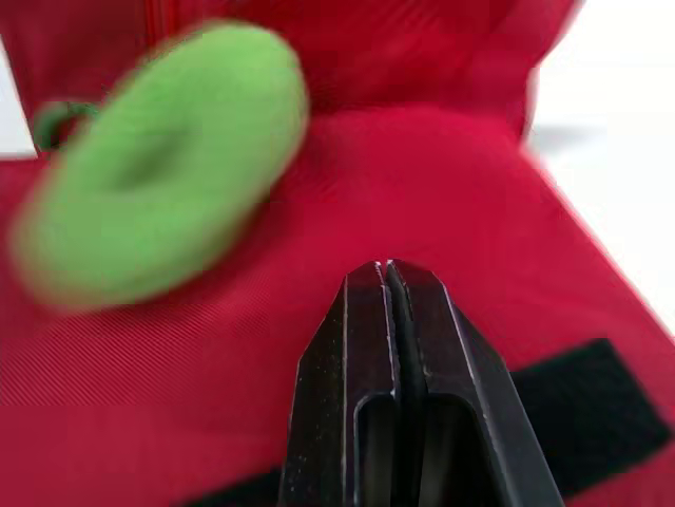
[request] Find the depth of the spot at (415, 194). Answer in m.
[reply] Around 0.115 meters.
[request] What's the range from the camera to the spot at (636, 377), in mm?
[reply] Around 85 millimeters.
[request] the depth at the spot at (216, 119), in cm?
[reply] Around 8.8 centimeters.
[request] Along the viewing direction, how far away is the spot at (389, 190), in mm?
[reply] Around 115 millimeters.
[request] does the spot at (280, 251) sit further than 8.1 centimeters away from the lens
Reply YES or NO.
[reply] YES.
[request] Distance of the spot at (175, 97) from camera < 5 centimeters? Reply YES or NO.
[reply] NO.
